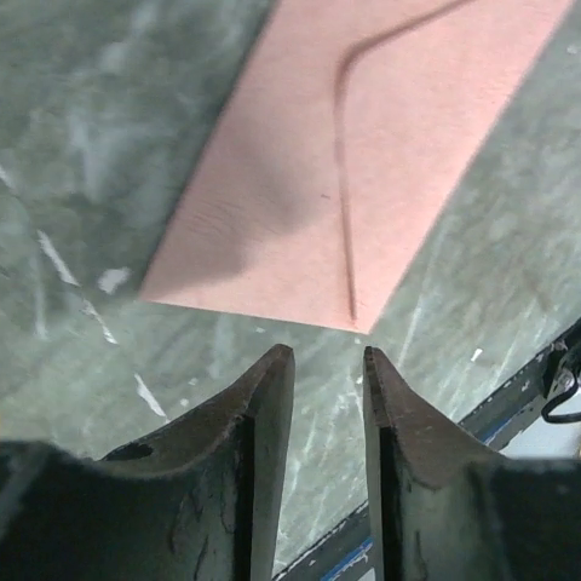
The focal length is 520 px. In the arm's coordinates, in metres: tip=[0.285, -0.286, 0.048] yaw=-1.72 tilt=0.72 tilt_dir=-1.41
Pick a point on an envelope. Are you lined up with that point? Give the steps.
Envelope: pixel (380, 79)
Where the gripper would land if lowered vertically: (252, 286)
Gap right in the image ≈ 0.050 m
Gap up in the image ≈ 0.058 m
Image right, in the arm's axes = (cos(yaw), sin(yaw)) = (cos(-1.72), sin(-1.72)) = (-0.149, -0.989)
Image up, in the arm's axes = (-sin(yaw), cos(yaw)) = (0.989, -0.149)
Move = gap right × image right + gap up × image up = 0.050 × (-0.149, -0.989) + 0.058 × (0.989, -0.149) = (0.050, -0.058) m
Target = tip + move = (0.285, -0.286) + (0.050, -0.058) = (0.335, -0.344) m
Distance to move = √(0.050² + (-0.058)²) = 0.077 m
Lined up (within 0.02 m)? 0.077 ≥ 0.02, so no
